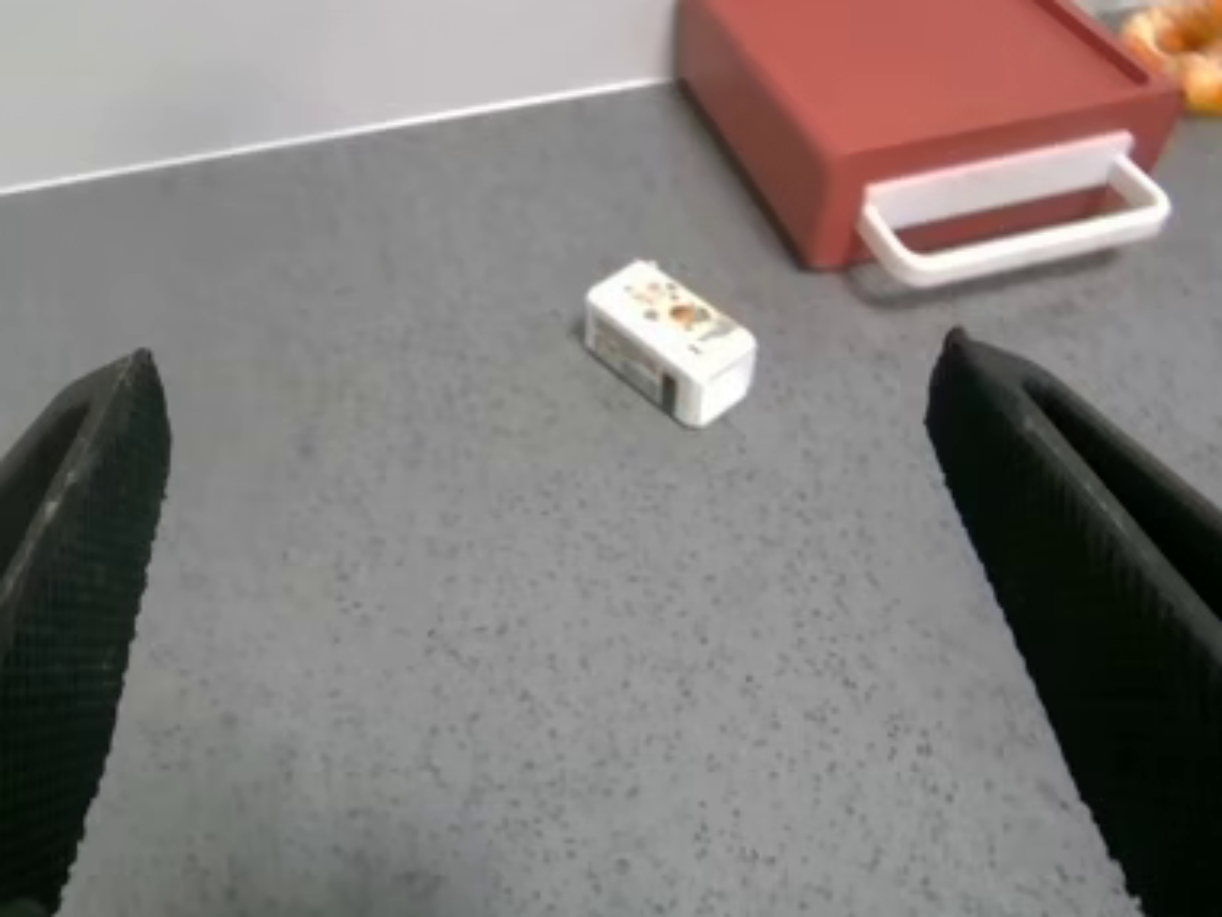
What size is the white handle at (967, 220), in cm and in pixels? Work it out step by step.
Real size ≈ 15.6 cm
Endpoints: (865, 243), (1151, 181)
Size in the image = √((1151 − 865)² + (243 − 181)²) = 293 px
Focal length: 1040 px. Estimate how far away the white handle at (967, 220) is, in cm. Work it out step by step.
Depth = focal length × real size ÷ size in the image = 1040 × 15.6 ÷ 293 = 55.4 cm
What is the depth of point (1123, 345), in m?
0.522
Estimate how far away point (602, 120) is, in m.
0.688
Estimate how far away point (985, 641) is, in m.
0.422
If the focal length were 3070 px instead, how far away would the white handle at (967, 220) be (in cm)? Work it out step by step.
Depth = focal length × real size ÷ size in the image = 3070 × 15.6 ÷ 293 = 163.5 cm
